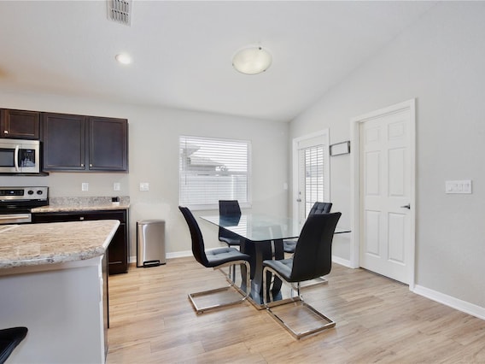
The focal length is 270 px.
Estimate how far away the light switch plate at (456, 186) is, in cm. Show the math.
Edge pixels: (445, 186), (472, 186)
Actual span ≈ 25.5 cm
Apparent span = 472 - 445 = 27 px
Depth = focal length * actual span / apparent span = 270 * 25.5 / 27 = 255.0 cm
